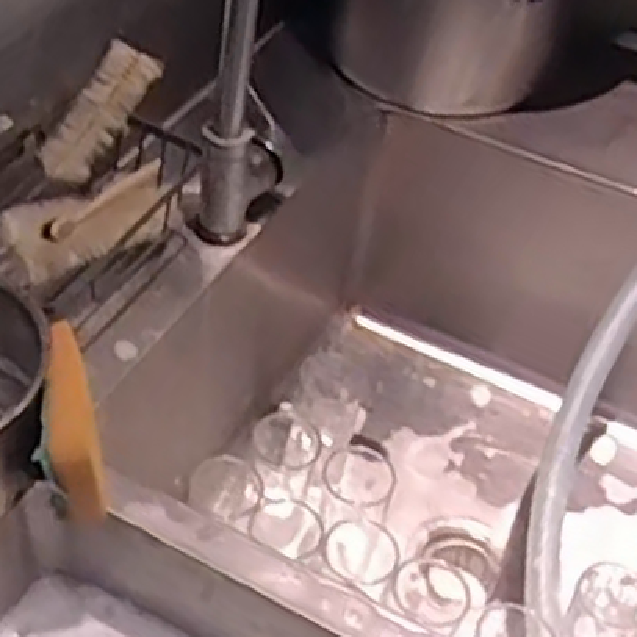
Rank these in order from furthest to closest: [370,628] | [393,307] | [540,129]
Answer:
[393,307], [540,129], [370,628]

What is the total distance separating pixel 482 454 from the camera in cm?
112.8

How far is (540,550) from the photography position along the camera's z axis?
2.896 ft

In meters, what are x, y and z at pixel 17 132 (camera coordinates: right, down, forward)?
(-0.222, -0.138, 0.759)

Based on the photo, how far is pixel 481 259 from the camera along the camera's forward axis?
1199 mm

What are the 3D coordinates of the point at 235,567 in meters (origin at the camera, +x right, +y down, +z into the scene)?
(-0.052, 0.154, 0.648)

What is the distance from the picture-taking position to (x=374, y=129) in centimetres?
108.3

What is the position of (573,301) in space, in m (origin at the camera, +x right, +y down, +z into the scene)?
(0.287, -0.020, 1.191)

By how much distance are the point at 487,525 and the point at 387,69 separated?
551mm

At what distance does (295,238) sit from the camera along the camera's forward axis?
4.115 ft

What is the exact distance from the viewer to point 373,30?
119.0cm

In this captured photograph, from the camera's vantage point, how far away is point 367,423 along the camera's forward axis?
45.26 inches

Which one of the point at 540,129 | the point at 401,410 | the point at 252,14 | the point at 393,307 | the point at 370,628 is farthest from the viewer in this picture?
the point at 393,307

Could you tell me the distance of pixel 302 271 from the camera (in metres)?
1.29

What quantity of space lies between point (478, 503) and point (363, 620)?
0.47 meters

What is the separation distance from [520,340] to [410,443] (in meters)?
0.25

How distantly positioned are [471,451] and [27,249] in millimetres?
590

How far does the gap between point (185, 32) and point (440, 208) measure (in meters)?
0.37

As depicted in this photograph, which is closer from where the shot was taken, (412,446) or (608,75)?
(412,446)

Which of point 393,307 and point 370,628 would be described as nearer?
point 370,628

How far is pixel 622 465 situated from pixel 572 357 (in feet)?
0.61

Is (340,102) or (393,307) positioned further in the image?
(393,307)

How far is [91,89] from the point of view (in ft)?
2.65
